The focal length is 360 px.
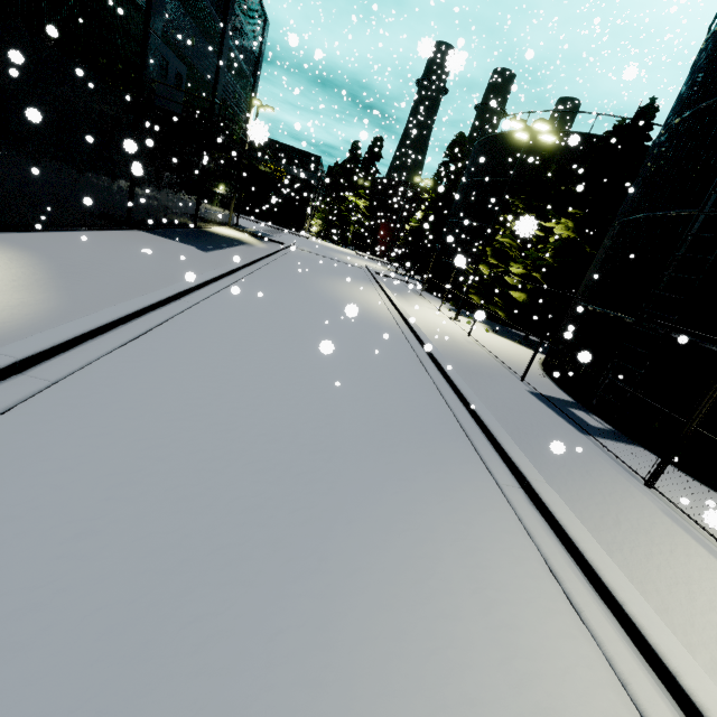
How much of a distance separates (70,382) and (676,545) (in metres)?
9.29

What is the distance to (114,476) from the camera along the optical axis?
3.66 m

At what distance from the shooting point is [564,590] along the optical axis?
405 cm

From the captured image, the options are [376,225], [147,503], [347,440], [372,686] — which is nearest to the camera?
[372,686]

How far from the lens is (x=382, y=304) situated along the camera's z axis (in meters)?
18.8

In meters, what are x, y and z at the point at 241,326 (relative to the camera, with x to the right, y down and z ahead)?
(-2.94, -0.80, 8.99)

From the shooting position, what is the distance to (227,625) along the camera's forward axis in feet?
8.89

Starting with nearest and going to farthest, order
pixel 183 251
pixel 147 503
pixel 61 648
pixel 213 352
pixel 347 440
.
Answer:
pixel 61 648 → pixel 147 503 → pixel 347 440 → pixel 213 352 → pixel 183 251

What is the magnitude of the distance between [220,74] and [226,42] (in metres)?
1.75

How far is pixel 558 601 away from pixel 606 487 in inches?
152

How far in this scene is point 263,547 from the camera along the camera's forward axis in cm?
342

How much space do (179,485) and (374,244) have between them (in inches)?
2355

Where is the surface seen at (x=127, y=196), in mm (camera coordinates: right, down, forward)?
(-9992, -6992, 15484)

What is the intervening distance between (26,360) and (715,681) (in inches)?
348

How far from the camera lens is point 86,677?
2.22m

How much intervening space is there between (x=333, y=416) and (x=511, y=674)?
13.1 feet

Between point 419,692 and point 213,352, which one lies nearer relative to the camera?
point 419,692

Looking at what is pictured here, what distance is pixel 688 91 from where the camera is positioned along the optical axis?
11.5 m

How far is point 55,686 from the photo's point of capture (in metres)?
2.14

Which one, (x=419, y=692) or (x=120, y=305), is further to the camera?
(x=120, y=305)

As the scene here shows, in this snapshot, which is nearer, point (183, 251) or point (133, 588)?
point (133, 588)

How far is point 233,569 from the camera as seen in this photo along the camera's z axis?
3133 mm

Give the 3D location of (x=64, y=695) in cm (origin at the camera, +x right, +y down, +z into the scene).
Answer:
(-174, 199, 212)
